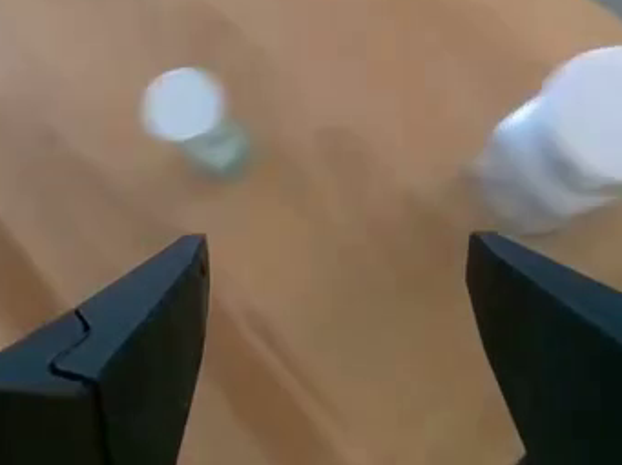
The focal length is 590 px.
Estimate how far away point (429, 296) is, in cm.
23.3
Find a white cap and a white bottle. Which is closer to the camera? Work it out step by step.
White cap: pixel (183, 106), depth ≈ 20.0 cm
White bottle: pixel (601, 135), depth ≈ 15.8 cm
Comparison: 15.8 < 20.0
Closer to the camera: white bottle
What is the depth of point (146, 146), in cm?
26.5
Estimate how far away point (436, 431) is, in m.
0.219
